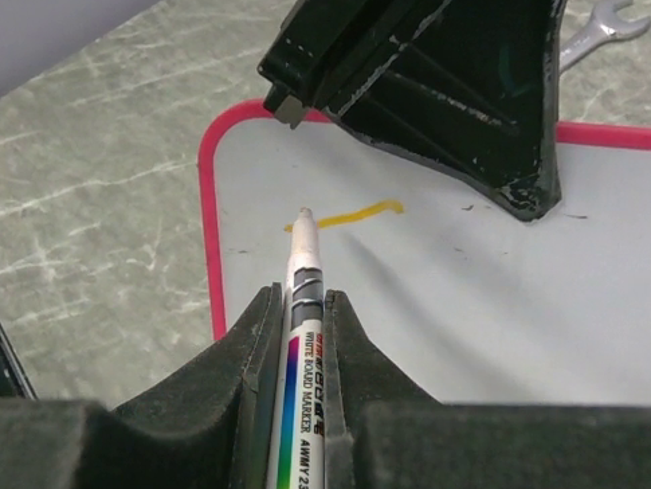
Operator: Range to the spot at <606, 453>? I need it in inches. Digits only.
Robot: 1.3
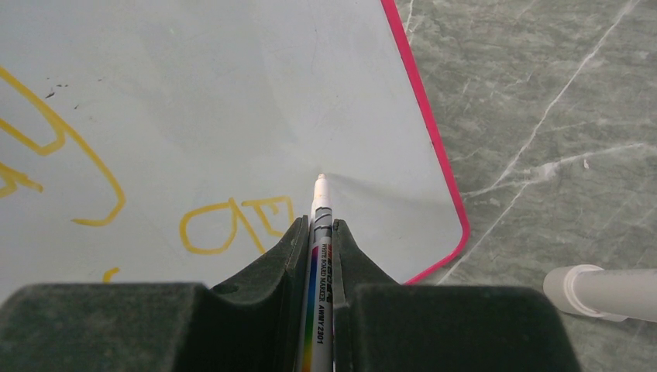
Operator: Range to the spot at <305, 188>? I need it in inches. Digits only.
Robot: 7.8
